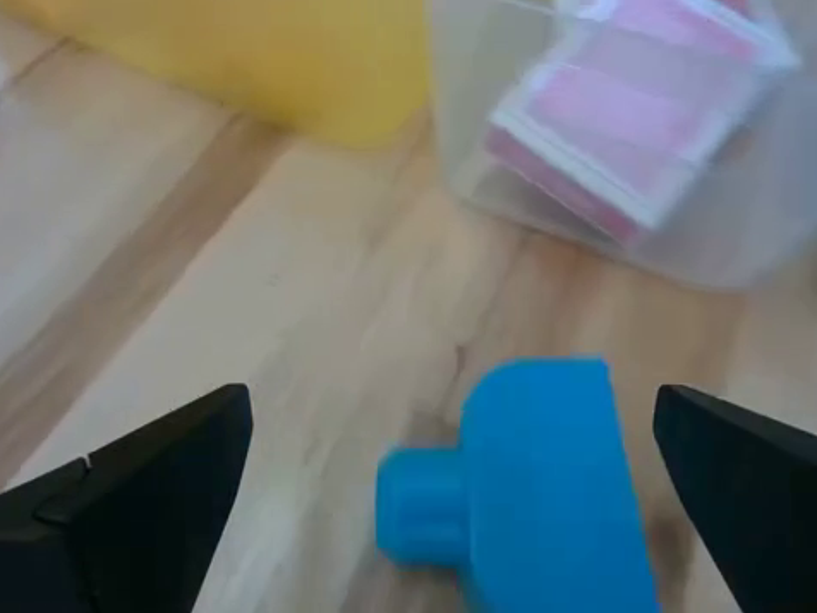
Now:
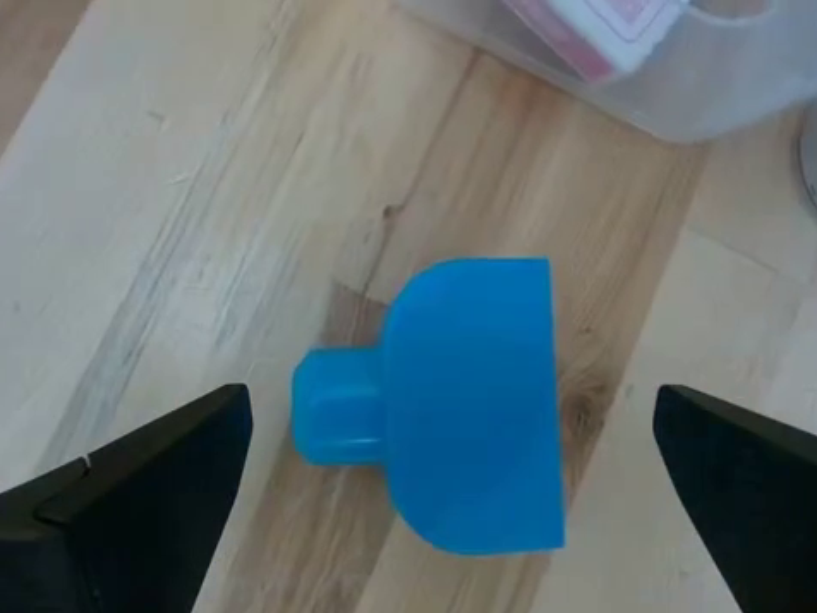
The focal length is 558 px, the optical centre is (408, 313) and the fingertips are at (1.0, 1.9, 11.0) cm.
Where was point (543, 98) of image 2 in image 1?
[586, 264]
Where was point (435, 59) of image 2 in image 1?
[493, 237]
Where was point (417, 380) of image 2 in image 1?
[494, 457]
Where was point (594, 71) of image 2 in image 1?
[623, 232]
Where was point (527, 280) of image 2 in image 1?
[586, 376]
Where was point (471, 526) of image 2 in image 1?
[557, 603]
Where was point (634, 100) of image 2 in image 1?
[666, 256]
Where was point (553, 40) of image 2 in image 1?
[584, 211]
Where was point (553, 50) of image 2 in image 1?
[586, 221]
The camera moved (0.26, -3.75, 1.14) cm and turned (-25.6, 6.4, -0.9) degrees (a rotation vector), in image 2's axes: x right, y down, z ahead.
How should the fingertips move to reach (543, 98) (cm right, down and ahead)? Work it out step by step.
In image 1: (586, 264)
Lens distortion: small
With the camera's turn undone = (586, 264) rotated by (25.6, -6.4, 0.9) degrees = (543, -8)
Disparity in y = -8 - 98 = -106 px
Pixels from centre = -8 - 313 = -321 px
Depth = (focal length * move down - pixels from centre * move ahead) / disparity = (558 * (-3.75) - (-321) * 1.14) / (-106) = (-2092.5 - (-365.94)) / (-106) = -1726.56 / (-106) = 16.3 cm
Right of the camera = (x - centre x) * depth / focal length = (543 - 408) * 16.3 / 558 = 3.9 cm
Down from the camera = (y - centre y) * depth / focal length = (98 - 313) * 16.3 / 558 = -6.3 cm
From the fingertips = (right, down, depth) - fingertips = (3.9, -6.3, 16.3) - (1.0, 1.9, 11.0) = (2.9, -8.2, 5.3) cm
Between the fingers? no
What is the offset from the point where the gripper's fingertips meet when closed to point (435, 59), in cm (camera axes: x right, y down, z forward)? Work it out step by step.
In image 1: (493, 237)
Lens distortion: small
With the camera's turn undone = (493, 237) rotated by (25.6, -6.4, 0.9) degrees = (442, -50)
Disparity in y = -50 - 59 = -109 px
Pixels from centre = -50 - 313 = -363 px
Depth = (focal length * move down - pixels from centre * move ahead) / disparity = (558 * (-3.75) - (-363) * 1.14) / (-109) = (-2092.5 - (-413.82)) / (-109) = -1678.68 / (-109) = 15.4 cm
Right of the camera = (x - centre x) * depth / focal length = (435 - 408) * 15.4 / 558 = 0.7 cm
Down from the camera = (y - centre y) * depth / focal length = (59 - 313) * 15.4 / 558 = -7.0 cm
From the fingertips = (right, down, depth) - fingertips = (0.7, -7.0, 15.4) - (1.0, 1.9, 11.0) = (-0.3, -8.9, 4.4) cm
Between the fingers? no
